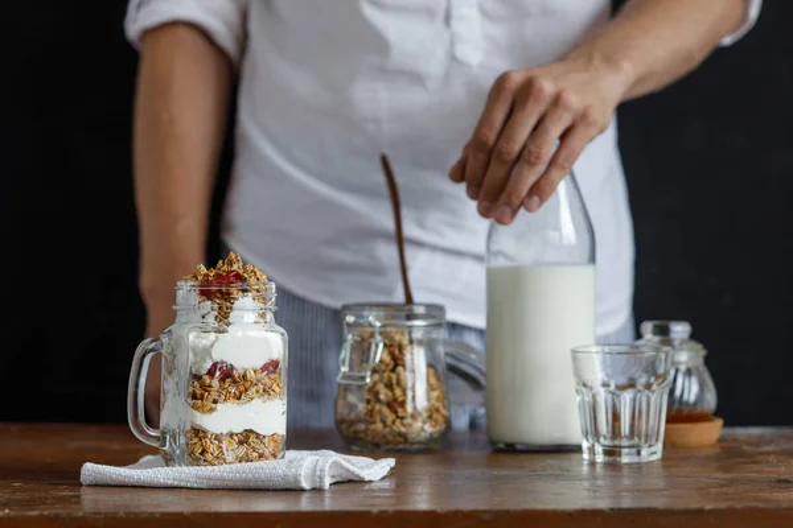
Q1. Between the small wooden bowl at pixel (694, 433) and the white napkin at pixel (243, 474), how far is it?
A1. 0.54 metres

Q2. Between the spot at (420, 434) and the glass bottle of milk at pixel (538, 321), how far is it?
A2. 0.16 metres

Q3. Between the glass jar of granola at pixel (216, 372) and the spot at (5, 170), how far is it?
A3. 1.11 metres

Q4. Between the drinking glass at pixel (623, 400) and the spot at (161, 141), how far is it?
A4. 0.78 metres

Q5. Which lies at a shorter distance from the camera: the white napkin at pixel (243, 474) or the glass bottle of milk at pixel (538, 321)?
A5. The white napkin

